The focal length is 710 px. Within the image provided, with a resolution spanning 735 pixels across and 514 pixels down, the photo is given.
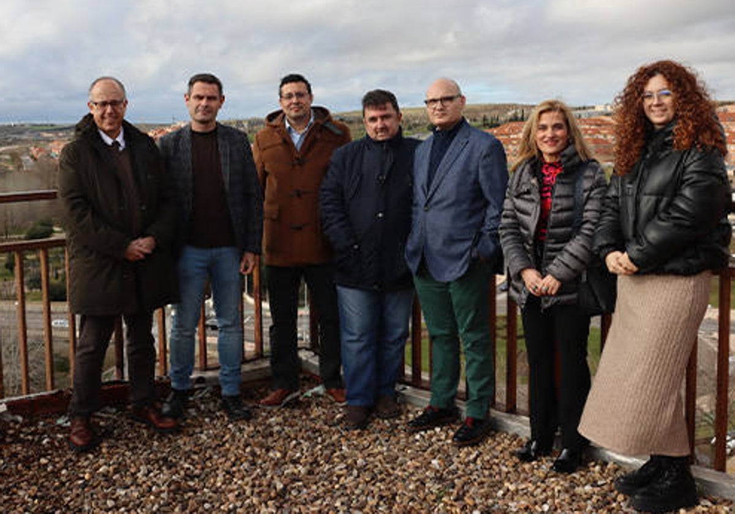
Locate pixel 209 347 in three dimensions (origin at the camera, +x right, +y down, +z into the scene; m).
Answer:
(-8.24, 4.75, 37.03)

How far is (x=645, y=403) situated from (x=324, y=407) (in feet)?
6.95

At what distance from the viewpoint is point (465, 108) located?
150 inches

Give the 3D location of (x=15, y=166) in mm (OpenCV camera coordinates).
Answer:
(-11514, -2956, 23203)

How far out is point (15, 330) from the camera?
2029 inches

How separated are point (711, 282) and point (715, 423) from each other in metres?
0.83

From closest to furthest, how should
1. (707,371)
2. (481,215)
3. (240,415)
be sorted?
(481,215), (240,415), (707,371)

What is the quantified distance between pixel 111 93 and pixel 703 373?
141 feet

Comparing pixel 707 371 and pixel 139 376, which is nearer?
pixel 139 376

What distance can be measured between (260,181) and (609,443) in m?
2.48

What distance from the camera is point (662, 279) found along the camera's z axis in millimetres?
2867

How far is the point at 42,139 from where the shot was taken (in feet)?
109

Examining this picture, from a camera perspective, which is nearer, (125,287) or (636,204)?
(636,204)

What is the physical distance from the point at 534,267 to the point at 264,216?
1.77m

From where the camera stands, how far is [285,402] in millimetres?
4520

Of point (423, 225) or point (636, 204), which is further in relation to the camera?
point (423, 225)

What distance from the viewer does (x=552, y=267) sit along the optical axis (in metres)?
3.17

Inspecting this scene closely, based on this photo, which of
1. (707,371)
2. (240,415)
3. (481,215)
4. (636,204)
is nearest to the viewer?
(636,204)

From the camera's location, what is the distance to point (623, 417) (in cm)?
303

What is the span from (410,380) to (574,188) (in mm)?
2003

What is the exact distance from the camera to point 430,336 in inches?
156

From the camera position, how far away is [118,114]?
12.4ft

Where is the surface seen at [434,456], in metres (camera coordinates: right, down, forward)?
(0.35, 1.05, 3.72)
